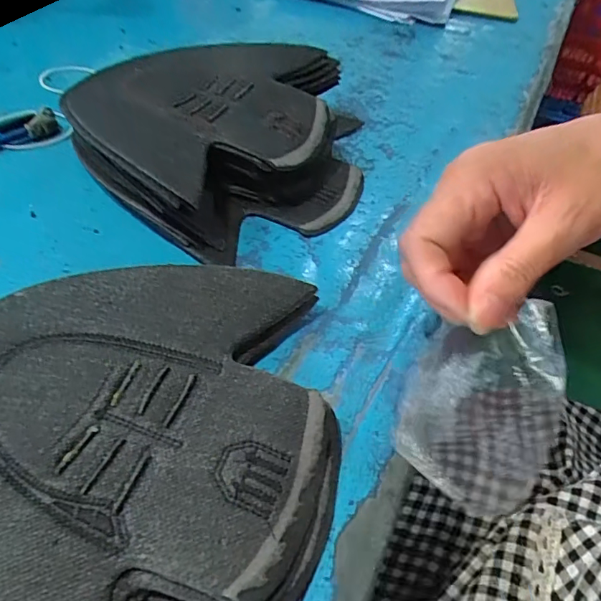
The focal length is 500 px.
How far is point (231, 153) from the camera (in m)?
0.316
